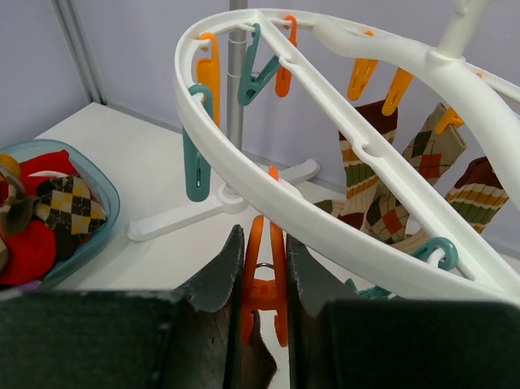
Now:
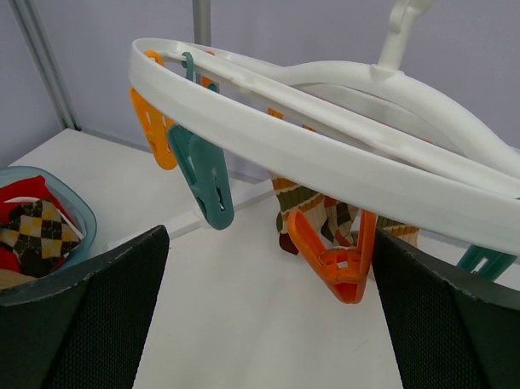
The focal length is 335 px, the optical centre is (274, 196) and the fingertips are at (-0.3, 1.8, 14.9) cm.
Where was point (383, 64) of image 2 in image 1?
[443, 48]
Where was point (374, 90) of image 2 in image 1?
[425, 77]
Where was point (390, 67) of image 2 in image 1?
[450, 54]
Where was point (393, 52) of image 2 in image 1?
[456, 36]
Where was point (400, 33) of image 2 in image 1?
[464, 16]
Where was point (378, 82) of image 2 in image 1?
[430, 69]
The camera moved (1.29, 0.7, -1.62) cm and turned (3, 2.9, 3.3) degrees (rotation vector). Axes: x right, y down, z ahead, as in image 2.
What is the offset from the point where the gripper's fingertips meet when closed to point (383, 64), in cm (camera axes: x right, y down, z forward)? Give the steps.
In image 1: (443, 48)
Lens distortion: small
Without the rotation = (443, 48) rotated by (-3, -2.9, -3.3) degrees = (411, 63)
Shift in x = 411 - 383 = 28 px
Pixels from centre = 411 - 274 = 137 px
Depth = (focal length * move right - pixels from centre * move ahead) / shift = (335 * 1.29 - 137 * (-1.62)) / 28 = (432.15 - (-221.94)) / 28 = 654.09 / 28 = 23.4 cm
Right of the camera = (x - centre x) * depth / focal length = (383 - 274) * 23.4 / 335 = 7.6 cm
Down from the camera = (y - centre y) * depth / focal length = (64 - 196) * 23.4 / 335 = -9.2 cm
Offset = (right, down, depth) - fingertips = (7.6, -9.2, 23.4) - (-0.3, 1.8, 14.9) = (7.9, -11.0, 8.5) cm
Between the fingers? no
